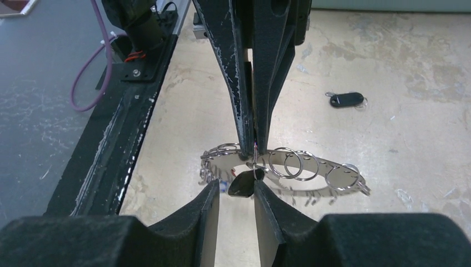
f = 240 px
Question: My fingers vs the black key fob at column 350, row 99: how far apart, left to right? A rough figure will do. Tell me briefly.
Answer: Probably 17 cm to the right.

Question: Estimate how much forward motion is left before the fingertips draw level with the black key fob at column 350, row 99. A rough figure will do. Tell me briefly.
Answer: Around 21 cm to go.

